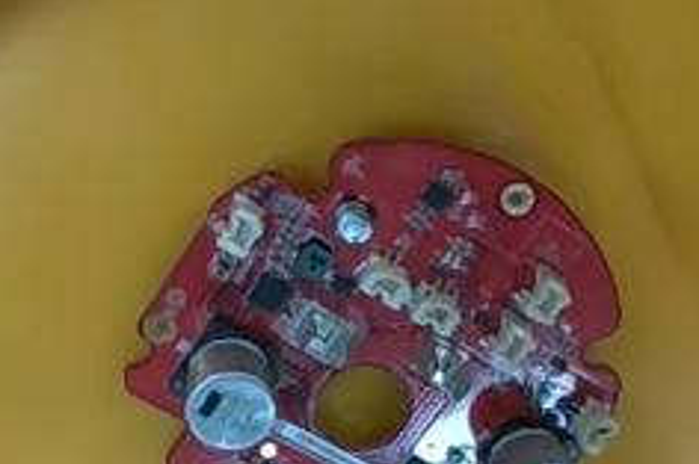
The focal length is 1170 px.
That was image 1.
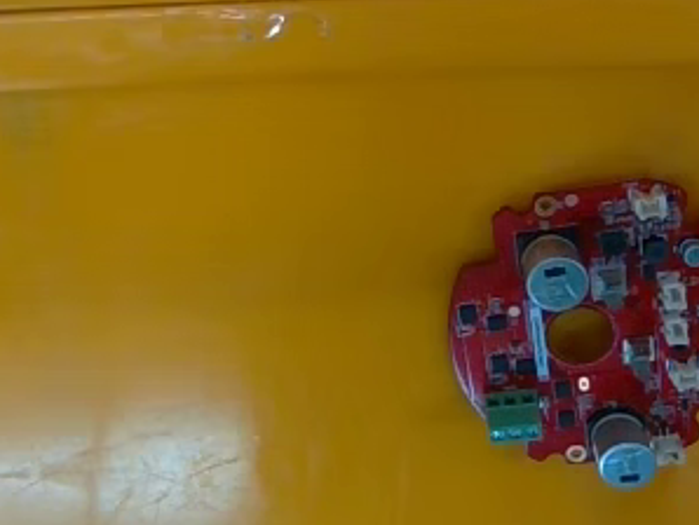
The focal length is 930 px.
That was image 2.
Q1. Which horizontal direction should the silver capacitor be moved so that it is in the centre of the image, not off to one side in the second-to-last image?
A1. right

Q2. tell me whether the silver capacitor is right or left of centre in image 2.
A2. right

